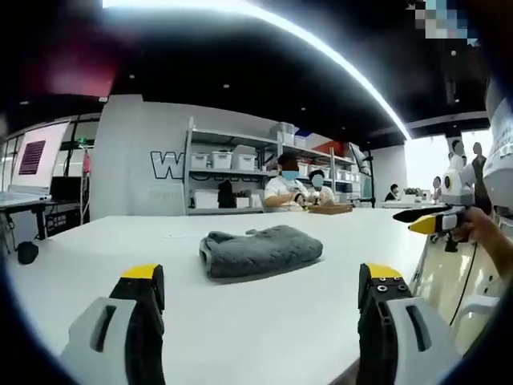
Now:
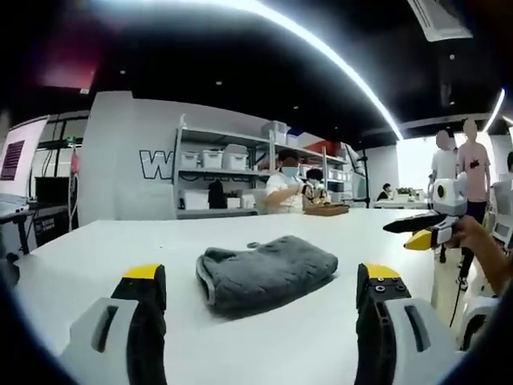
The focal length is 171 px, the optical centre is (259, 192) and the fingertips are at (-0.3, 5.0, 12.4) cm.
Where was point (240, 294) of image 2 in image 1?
[231, 263]
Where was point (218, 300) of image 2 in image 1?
[213, 265]
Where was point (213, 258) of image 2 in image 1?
[214, 239]
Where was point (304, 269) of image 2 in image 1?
[288, 248]
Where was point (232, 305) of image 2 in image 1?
[225, 272]
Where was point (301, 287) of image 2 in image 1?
[285, 263]
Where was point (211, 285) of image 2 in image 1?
[208, 255]
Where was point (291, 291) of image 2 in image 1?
[276, 265]
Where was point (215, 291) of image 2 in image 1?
[211, 258]
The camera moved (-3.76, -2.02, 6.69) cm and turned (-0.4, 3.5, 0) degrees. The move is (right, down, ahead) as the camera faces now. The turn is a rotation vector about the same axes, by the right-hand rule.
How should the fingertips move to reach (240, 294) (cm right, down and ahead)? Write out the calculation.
Match in image 1: (231, 263)
Lens distortion: too large to triangulate
Depth by eye ~ 19.7 cm
Right of the camera ~ -2.6 cm
Down from the camera ~ 13.6 cm
From the fingertips = (right, down, depth) - fingertips = (-2.6, 13.6, 19.7) - (-0.3, 5.0, 12.4) = (-2.3, 8.6, 7.3) cm
Would closing now pinch that exact spot? no
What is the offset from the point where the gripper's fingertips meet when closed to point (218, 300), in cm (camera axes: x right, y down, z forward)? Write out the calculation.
Match in image 1: (213, 265)
Lens distortion: too large to triangulate
Depth by eye ~ 18.7 cm
Right of the camera ~ -5.4 cm
Down from the camera ~ 14.2 cm
From the fingertips = (right, down, depth) - fingertips = (-5.4, 14.2, 18.7) - (-0.3, 5.0, 12.4) = (-5.1, 9.2, 6.3) cm
Would closing now pinch that exact spot? no
